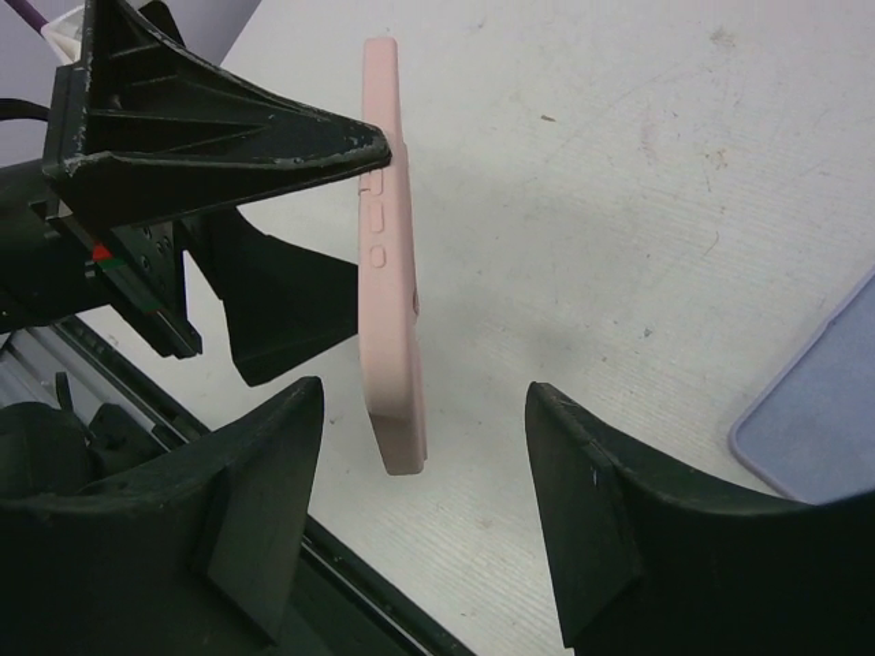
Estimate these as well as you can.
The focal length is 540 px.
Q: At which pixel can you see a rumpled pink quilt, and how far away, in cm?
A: Rumpled pink quilt not visible
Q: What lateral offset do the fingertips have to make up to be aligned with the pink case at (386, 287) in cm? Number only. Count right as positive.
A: -0.9
